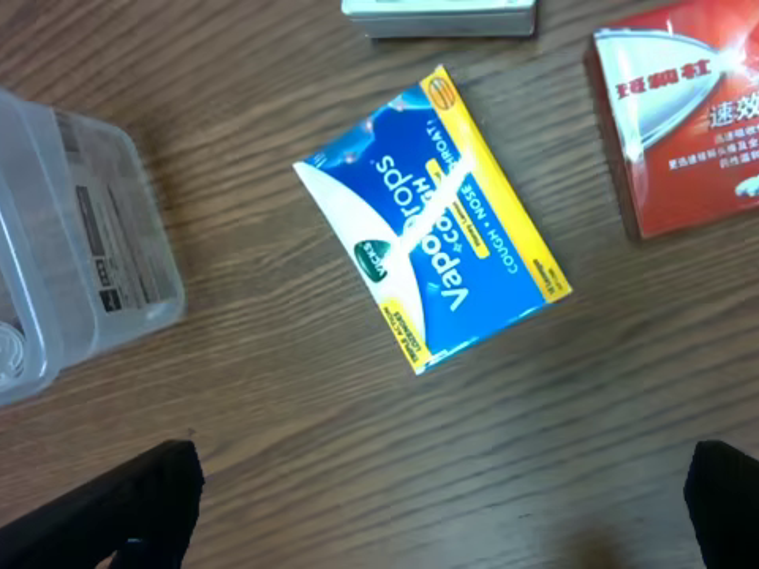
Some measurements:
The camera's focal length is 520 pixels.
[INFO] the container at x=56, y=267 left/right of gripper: left
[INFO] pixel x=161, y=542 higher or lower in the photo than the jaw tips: lower
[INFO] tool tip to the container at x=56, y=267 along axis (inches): 4.2
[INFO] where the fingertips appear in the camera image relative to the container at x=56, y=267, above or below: below
